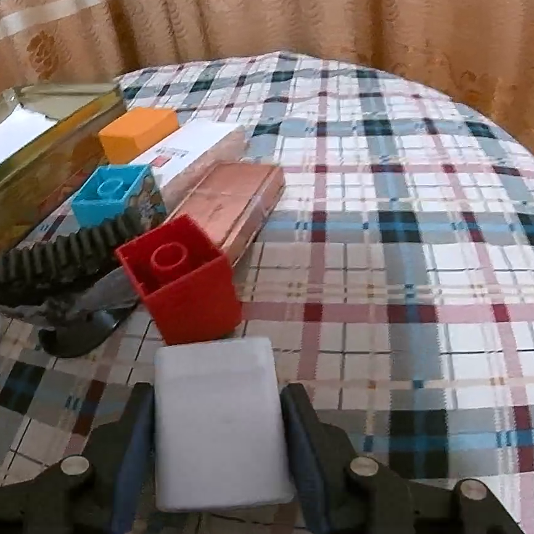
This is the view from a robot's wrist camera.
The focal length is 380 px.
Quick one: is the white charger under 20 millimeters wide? no
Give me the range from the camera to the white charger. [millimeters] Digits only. 105
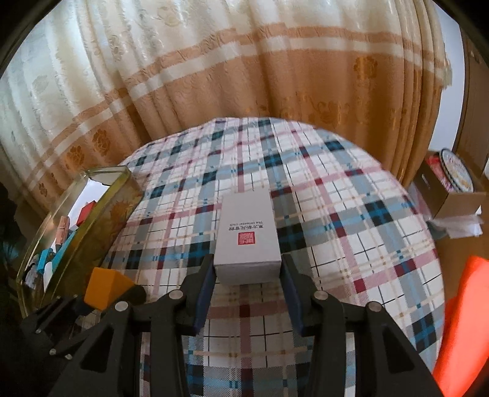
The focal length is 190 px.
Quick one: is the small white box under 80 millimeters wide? yes
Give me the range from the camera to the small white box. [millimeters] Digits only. 107
